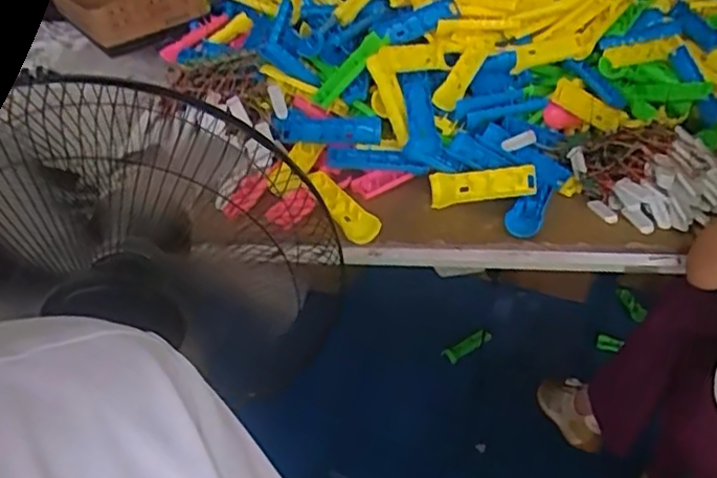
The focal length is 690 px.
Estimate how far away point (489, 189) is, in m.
1.024
